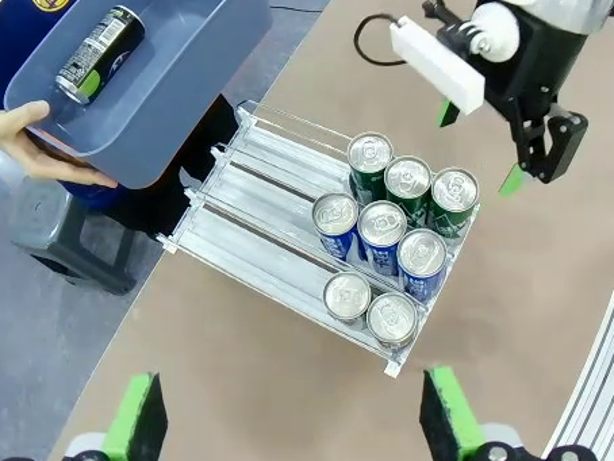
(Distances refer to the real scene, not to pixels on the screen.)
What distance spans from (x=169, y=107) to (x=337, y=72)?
0.363m

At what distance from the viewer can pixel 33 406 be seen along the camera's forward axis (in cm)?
160.4

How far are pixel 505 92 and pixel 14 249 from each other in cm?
210.5

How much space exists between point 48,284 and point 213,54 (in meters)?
1.652

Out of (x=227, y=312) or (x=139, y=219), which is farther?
(x=139, y=219)

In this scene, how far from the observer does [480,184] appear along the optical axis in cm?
64.5

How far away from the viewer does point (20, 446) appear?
5.077 feet

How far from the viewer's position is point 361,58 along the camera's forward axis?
2.456ft

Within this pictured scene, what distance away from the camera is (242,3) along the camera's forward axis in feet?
1.550

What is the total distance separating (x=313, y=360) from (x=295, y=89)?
0.416m

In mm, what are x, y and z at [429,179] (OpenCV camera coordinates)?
(133, -55, 513)

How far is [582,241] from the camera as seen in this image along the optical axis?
1.937ft

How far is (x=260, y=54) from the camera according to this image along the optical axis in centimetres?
199.7

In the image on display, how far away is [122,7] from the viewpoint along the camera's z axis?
1.617ft

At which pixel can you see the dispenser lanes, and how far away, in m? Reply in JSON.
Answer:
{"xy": [265, 171], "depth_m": 0.709}

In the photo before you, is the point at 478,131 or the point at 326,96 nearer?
the point at 478,131

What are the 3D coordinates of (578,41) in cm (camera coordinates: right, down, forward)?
(19.1, -13.2, 28.6)

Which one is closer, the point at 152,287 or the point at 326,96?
the point at 152,287
